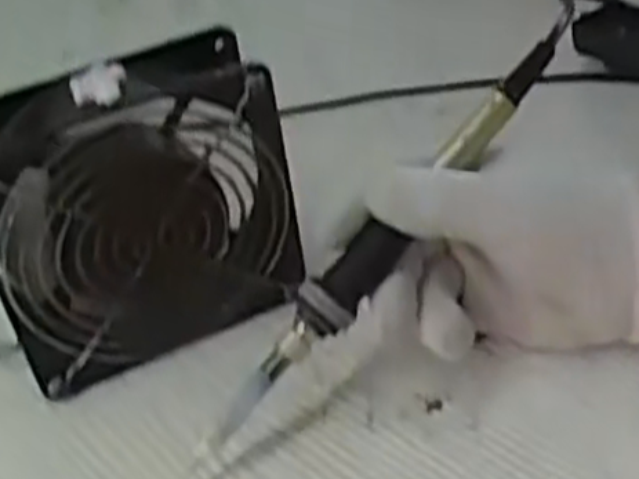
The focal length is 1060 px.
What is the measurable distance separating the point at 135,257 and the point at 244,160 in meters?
0.056

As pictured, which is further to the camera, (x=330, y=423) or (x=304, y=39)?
(x=304, y=39)

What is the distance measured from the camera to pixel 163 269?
1.381 ft

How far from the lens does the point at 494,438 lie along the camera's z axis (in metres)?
0.400

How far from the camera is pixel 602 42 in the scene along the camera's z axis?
56.8 cm

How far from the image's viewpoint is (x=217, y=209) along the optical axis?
0.421 meters

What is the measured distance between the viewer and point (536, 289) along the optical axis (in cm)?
39.9

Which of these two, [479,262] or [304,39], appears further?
[304,39]

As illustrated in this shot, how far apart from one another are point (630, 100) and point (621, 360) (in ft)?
0.654

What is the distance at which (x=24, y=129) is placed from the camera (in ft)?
1.229

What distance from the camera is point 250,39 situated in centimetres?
97.3

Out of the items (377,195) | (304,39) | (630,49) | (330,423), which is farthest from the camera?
(304,39)

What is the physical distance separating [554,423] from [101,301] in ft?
0.591

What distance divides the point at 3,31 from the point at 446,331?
409 millimetres

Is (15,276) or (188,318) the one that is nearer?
(15,276)

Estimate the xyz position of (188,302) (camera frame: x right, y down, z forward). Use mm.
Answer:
(-52, 26, 437)

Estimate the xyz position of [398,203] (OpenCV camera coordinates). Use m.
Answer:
(0.028, -0.013, 0.380)

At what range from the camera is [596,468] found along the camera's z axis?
15.06 inches

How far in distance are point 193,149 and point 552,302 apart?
0.148 metres

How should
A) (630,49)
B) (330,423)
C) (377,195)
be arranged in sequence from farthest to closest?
(630,49) > (330,423) > (377,195)

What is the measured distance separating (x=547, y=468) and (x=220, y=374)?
136 millimetres

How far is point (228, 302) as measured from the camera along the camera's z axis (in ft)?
1.473

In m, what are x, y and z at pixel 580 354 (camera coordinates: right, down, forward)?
(0.105, 0.046, 0.419)
